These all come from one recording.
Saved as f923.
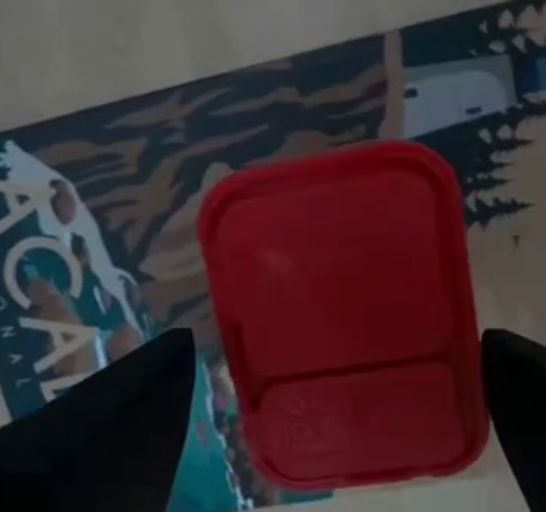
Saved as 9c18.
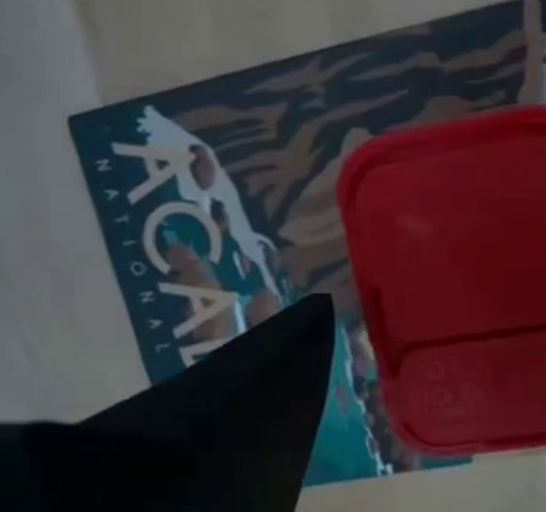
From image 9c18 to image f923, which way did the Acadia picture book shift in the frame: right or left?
left
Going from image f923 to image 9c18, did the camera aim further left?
yes
